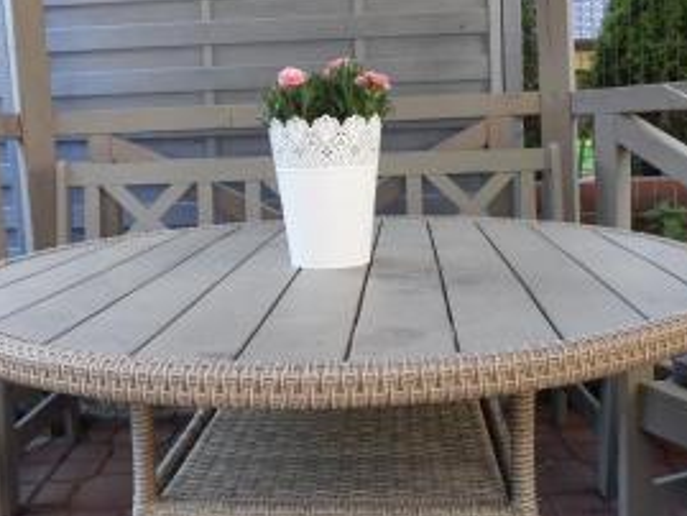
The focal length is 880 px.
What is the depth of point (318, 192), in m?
1.43
